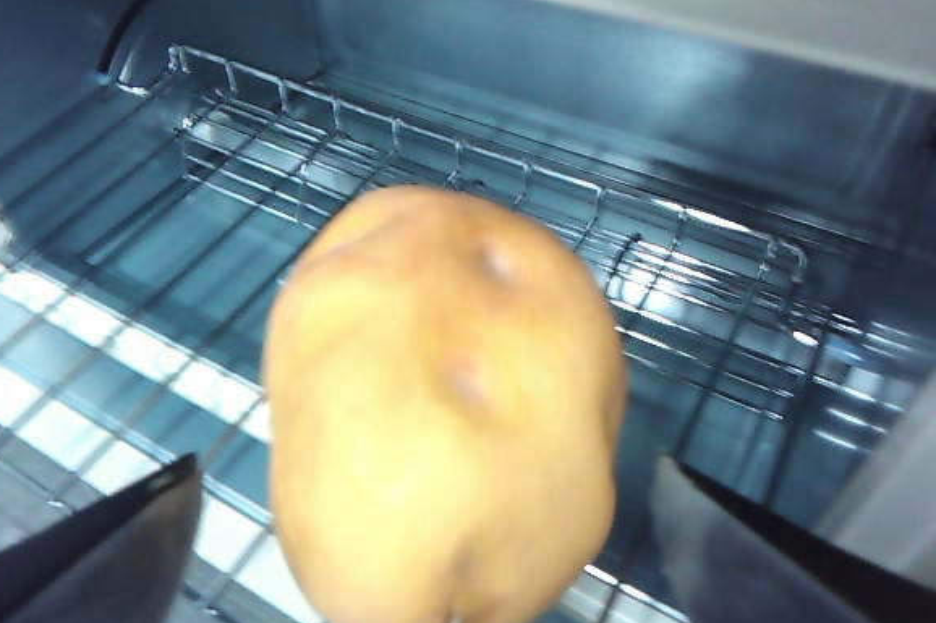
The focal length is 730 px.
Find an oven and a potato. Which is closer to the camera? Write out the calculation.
Oven: at (578, 59), depth ~ 30.3 cm
Potato: at (447, 418), depth ~ 10.9 cm
Comparison: 10.9 < 30.3
Answer: potato
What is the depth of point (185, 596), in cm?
21.8
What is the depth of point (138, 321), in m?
0.24
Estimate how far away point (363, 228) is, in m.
0.14
